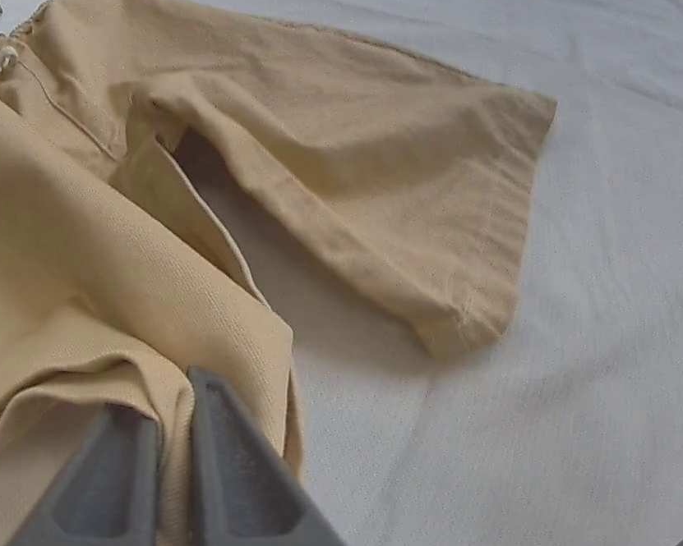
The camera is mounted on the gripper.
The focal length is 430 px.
From the camera, how far is pixel (x=141, y=136)? approximately 0.153 metres
From the camera, how far is pixel (x=496, y=475)? approximately 0.158 metres
From the camera, how far is pixel (x=16, y=242)? approximately 0.119 metres
From the camera, how far is pixel (x=367, y=162)? approximately 0.206 metres
From the camera, how far is pixel (x=385, y=379)? approximately 0.173 metres
From the camera, how far is pixel (x=511, y=108)? approximately 0.267 metres
How much distance separates the camera from pixel (x=527, y=39)? approximately 0.376 metres
